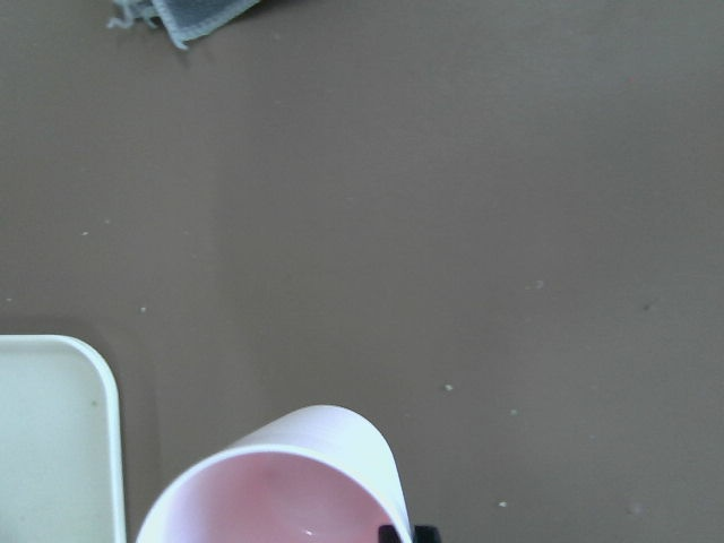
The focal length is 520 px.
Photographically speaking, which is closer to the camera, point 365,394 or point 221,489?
point 221,489

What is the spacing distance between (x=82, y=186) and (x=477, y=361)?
229 mm

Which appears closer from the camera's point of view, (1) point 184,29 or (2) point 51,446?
(1) point 184,29

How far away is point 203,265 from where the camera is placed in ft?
0.898

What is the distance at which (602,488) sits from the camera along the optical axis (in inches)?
9.49

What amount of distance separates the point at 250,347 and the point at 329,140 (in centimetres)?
11.3

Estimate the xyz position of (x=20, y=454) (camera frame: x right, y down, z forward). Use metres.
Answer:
(-0.194, 0.105, 0.295)

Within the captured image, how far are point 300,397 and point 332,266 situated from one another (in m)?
0.069

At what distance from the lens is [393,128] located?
0.254m

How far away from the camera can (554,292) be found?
24.3 centimetres

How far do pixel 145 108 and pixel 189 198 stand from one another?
54 millimetres

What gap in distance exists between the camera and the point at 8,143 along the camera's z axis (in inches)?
11.52

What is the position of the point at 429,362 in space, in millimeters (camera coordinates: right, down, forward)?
(32, 45, 254)

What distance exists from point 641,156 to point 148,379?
10.57 inches

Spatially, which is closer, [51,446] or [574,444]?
[574,444]

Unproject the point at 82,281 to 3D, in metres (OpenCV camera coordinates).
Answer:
(-0.154, 0.006, 0.287)

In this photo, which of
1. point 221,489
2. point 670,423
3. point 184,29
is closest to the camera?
point 221,489

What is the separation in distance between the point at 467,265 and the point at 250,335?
11.6 cm

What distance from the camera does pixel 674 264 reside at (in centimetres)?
23.4

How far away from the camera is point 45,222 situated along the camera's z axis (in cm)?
29.0

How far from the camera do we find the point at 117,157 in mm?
281

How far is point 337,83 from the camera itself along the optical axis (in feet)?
0.848

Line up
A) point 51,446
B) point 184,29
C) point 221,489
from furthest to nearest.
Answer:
point 51,446
point 184,29
point 221,489
